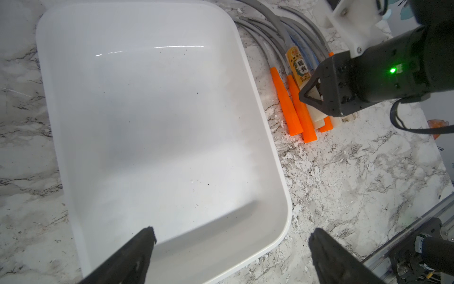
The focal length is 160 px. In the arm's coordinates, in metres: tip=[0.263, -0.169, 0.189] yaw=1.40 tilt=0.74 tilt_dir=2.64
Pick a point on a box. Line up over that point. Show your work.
Box: pixel (147, 122)
Going straight down, the gripper lands at: (197, 201)
Error right in the image ≈ -0.086 m
Error up in the image ≈ 0.116 m
Image right, in the arm's axes = (cos(yaw), sin(yaw)) = (cos(1.40), sin(1.40)) = (0.170, 0.985)
Image up, in the arm's axes = (-sin(yaw), cos(yaw)) = (-0.985, 0.170)
Move = error right * image right + error up * image up = -0.086 * (0.170, 0.985) + 0.116 * (-0.985, 0.170) = (-0.129, -0.065) m
Goal = tip + move = (0.263, -0.169) + (-0.129, -0.065) = (0.134, -0.234) m
Distance to move = sqrt((-0.129)^2 + (-0.065)^2) = 0.144 m
Lined up to begin with (within 0.02 m)? 0.144 >= 0.02, so no
